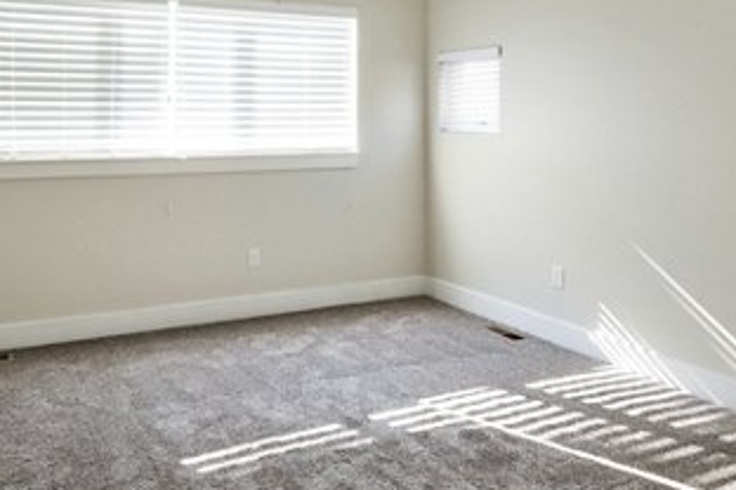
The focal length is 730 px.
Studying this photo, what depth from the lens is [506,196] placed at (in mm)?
5022

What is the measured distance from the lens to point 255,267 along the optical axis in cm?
498

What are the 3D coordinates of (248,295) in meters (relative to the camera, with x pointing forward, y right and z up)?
(4.97, -0.82, -0.34)

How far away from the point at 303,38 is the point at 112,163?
163 cm

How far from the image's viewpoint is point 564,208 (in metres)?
4.62

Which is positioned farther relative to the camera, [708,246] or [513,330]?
[513,330]

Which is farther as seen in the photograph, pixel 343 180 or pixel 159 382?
pixel 343 180

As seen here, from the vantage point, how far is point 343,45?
17.0 feet

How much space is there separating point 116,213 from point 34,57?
41.6 inches

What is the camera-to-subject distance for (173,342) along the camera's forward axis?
4.41 m

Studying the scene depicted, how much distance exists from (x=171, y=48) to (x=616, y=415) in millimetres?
3181

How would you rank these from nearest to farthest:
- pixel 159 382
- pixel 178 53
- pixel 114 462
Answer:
1. pixel 114 462
2. pixel 159 382
3. pixel 178 53

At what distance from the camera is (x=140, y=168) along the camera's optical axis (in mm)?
4388

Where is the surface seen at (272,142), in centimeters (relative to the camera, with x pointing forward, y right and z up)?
(496, -66, 71)

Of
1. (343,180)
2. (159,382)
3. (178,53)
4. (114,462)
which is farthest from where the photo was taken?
(343,180)

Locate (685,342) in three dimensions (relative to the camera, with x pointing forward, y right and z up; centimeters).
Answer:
(409, 156, -47)

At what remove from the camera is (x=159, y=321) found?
4.62 meters

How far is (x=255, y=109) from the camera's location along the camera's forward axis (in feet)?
15.9

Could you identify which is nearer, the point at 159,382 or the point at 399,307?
the point at 159,382

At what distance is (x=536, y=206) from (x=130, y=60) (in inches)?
106

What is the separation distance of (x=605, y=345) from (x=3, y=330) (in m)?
3.44

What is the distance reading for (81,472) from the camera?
9.22 ft

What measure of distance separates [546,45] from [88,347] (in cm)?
330
